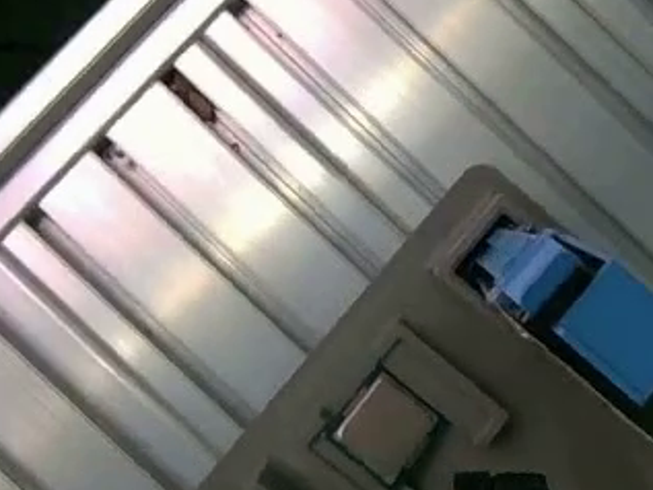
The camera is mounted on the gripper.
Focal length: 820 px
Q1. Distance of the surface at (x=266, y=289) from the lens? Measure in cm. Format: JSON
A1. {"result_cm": 34.5}

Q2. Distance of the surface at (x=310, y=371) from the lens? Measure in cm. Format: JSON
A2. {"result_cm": 33.5}

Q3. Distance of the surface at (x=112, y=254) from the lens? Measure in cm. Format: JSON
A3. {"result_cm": 35.1}

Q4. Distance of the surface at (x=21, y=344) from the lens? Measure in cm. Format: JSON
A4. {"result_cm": 35.8}

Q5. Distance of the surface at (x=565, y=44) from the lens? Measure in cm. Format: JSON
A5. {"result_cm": 32.9}

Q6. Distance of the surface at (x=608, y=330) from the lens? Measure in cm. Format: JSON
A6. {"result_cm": 17.3}

